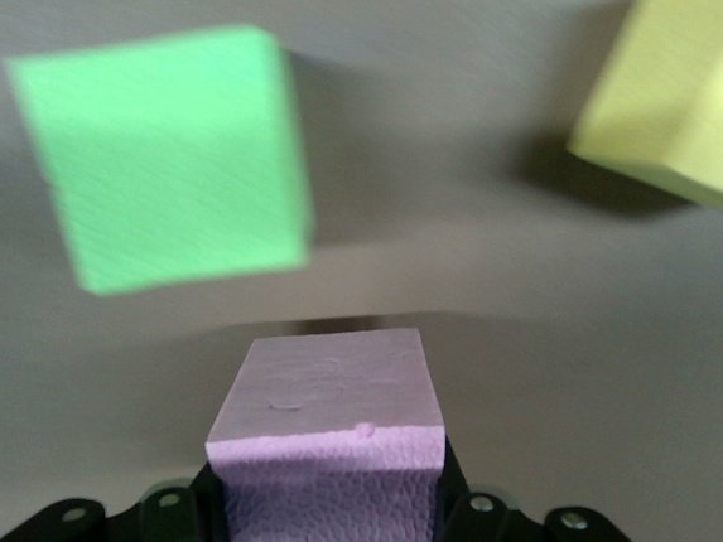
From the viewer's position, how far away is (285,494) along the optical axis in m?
0.122

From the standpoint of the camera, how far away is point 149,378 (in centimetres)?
20.8

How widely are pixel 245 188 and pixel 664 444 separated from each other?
0.232 meters

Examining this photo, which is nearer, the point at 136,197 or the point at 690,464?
the point at 136,197

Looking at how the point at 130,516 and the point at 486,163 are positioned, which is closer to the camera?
the point at 130,516

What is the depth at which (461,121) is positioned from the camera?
183 millimetres

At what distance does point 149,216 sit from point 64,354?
0.112 m

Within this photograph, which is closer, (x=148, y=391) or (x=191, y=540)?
(x=191, y=540)

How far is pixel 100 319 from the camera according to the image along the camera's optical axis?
199mm

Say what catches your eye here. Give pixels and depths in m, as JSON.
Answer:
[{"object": "pale purple block", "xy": [328, 463], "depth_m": 0.120}]

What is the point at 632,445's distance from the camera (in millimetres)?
232

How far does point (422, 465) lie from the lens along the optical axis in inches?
4.77

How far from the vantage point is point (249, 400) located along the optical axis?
0.447 ft

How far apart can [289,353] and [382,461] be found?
0.055 meters

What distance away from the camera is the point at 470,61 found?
0.579 ft

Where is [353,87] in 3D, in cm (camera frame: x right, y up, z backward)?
(-0.3, 6.6, -17.7)

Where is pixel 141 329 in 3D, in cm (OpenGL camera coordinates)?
(-9.0, -2.4, -20.1)

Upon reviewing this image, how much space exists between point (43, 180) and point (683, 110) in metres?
0.211
